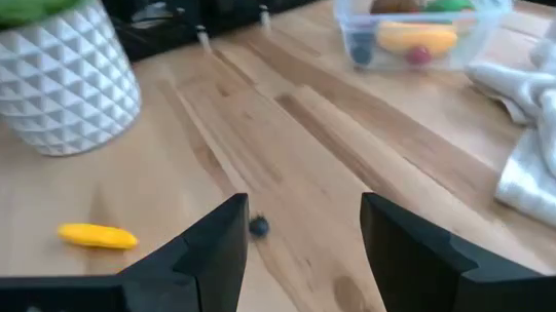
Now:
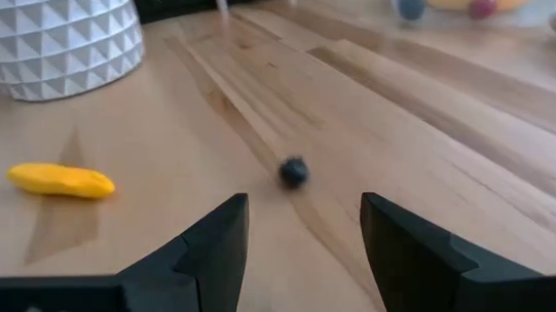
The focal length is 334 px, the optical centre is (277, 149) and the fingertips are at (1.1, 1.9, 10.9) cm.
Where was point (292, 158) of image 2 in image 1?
[258, 217]
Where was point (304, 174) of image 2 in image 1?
[266, 229]
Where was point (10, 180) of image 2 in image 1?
[61, 237]
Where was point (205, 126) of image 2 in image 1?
[196, 183]
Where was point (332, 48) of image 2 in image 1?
[296, 96]
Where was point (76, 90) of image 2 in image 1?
[91, 145]
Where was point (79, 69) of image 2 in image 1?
[92, 130]
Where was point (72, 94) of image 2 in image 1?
[88, 149]
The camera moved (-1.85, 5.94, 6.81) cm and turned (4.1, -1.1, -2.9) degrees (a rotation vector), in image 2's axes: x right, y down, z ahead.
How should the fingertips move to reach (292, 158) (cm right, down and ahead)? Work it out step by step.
In image 1: (258, 217)
Lens distortion: small
Without the rotation = (258, 217) rotated by (-4.1, 1.1, 2.9) degrees = (260, 241)
Shift in y = 241 − 158 = 83 px
Pixels from centre = 241 − 149 = 92 px
Depth = (focal length × move down − pixels from centre × move ahead) / shift = (334 × 5.94 − 92 × 6.81) / 83 = (1983.96 − 626.52) / 83 = 1357.44 / 83 = 16.4 cm
Right of the camera = (x − centre x) × depth / focal length = (292 − 277) × 16.4 / 334 = 0.7 cm
Down from the camera = (y − centre y) × depth / focal length = (158 − 149) × 16.4 / 334 = 0.4 cm
From the fingertips = (right, down, depth) − fingertips = (0.7, 0.4, 16.4) − (1.1, 1.9, 10.9) = (-0.4, -1.5, 5.5) cm
Between the fingers? no
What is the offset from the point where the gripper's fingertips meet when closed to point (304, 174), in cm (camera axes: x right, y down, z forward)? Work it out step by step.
In image 1: (266, 229)
Lens distortion: small
Without the rotation = (266, 229) rotated by (-4.1, 1.1, 2.9) degrees = (268, 254)
Shift in y = 254 − 174 = 80 px
Pixels from centre = 254 − 149 = 105 px
Depth = (focal length × move down − pixels from centre × move ahead) / shift = (334 × 5.94 − 105 × 6.81) / 80 = (1983.96 − 715.05) / 80 = 1268.91 / 80 = 15.9 cm
Right of the camera = (x − centre x) × depth / focal length = (304 − 277) × 15.9 / 334 = 1.3 cm
Down from the camera = (y − centre y) × depth / focal length = (174 − 149) × 15.9 / 334 = 1.2 cm
From the fingertips = (right, down, depth) − fingertips = (1.3, 1.2, 15.9) − (1.1, 1.9, 10.9) = (0.2, -0.7, 5.0) cm
Between the fingers? no
